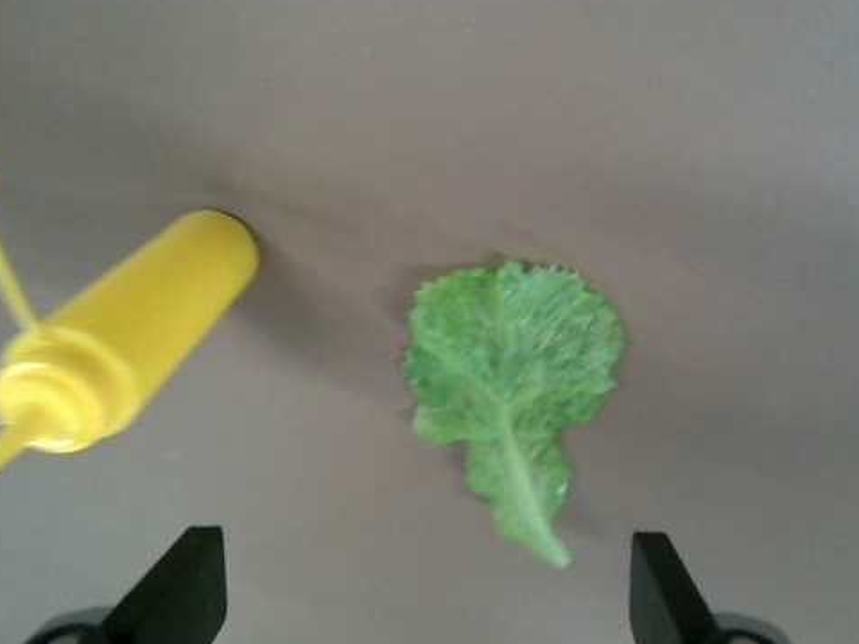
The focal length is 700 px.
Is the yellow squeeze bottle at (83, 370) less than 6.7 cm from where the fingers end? no
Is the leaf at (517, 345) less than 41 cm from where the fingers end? yes
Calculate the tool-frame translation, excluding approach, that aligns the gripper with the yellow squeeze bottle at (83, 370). 12.4 cm left and 2.5 cm up
